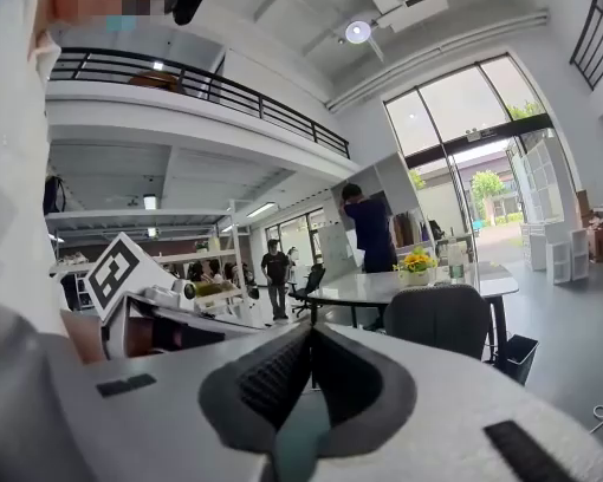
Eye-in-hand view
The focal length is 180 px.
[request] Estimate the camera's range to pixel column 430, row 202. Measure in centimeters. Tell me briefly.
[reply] Measured from the camera, pixel column 430, row 202 is 347.5 cm away.
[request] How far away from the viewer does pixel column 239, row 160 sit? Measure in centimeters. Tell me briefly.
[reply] The depth of pixel column 239, row 160 is 273.0 cm.
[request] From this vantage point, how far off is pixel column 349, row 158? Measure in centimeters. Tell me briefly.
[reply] Measured from the camera, pixel column 349, row 158 is 444.0 cm away.
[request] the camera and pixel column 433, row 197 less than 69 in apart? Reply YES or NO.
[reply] NO.
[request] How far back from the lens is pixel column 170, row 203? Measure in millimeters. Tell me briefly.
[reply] The distance between the lens and pixel column 170, row 203 is 3404 mm.
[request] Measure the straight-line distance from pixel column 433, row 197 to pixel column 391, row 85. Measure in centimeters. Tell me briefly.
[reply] A string stretched from pixel column 433, row 197 to pixel column 391, row 85 would measure 309.8 cm.
